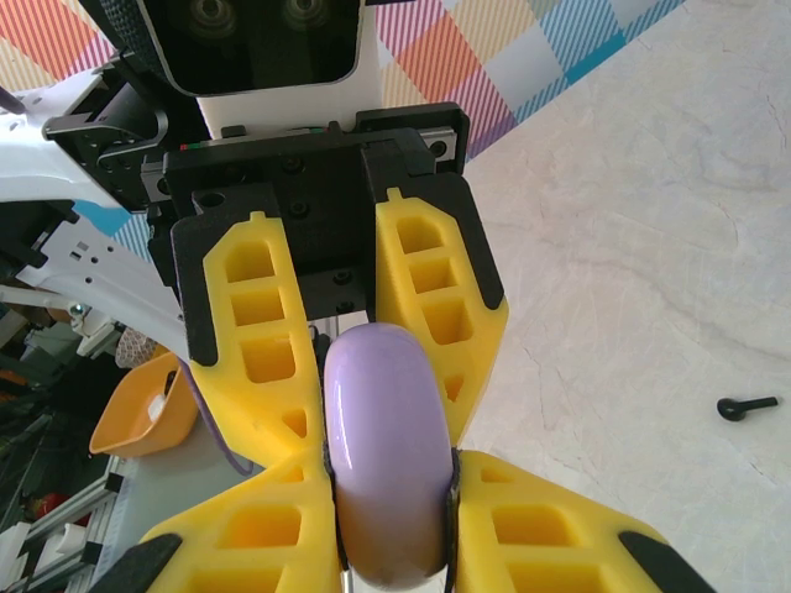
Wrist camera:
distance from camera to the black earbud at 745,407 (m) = 0.311
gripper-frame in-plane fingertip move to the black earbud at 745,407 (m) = right 0.228, down 0.128
